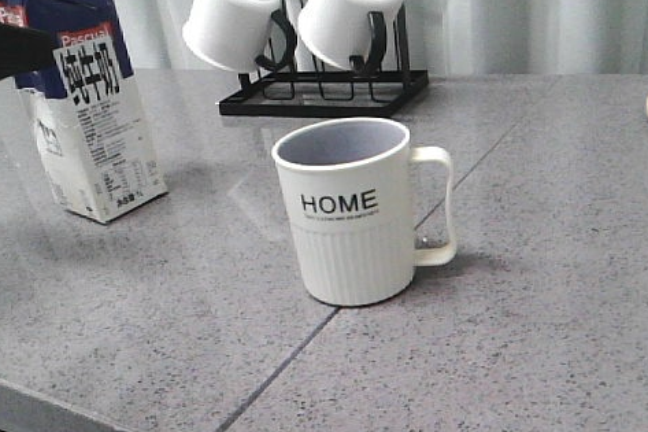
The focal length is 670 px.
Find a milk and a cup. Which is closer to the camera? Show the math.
Milk: pixel (91, 126), depth ≈ 54.6 cm
Cup: pixel (347, 217), depth ≈ 38.4 cm
Depths: 38.4 < 54.6
Closer to the camera: cup
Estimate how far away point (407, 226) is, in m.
0.409
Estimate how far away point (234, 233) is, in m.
0.542
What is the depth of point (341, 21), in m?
0.651
